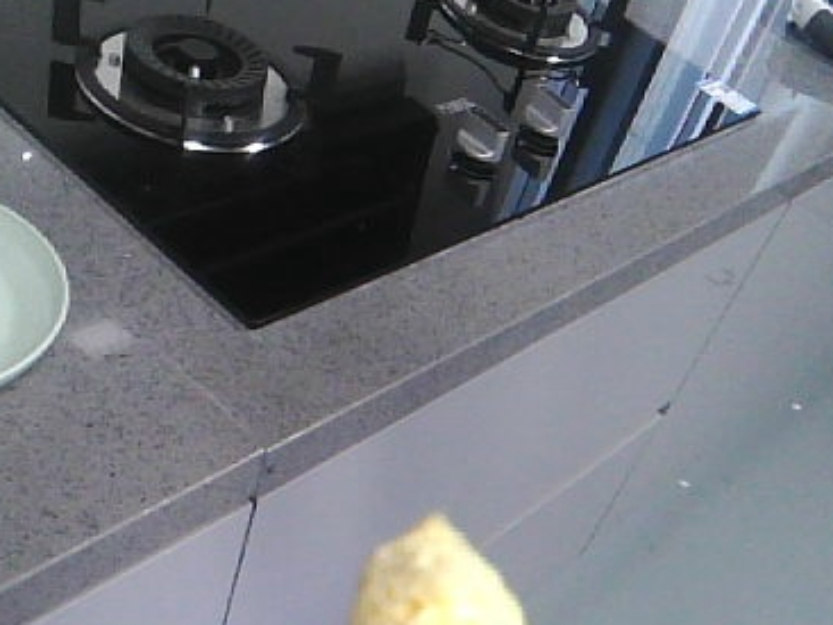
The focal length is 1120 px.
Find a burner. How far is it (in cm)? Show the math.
Position in the image: (182, 80)
Edges: (90, 47), (303, 119)
Size in the image = √((303 − 90)² + (119 − 47)²) = 225 px
Real size ≈ 16.8 cm
Distance = focal length × real size ÷ size in the image = 1120 × 16.8 ÷ 225 = 83.6 cm
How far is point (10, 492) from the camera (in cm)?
59.2
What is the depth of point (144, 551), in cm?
64.2
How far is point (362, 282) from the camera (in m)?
0.804
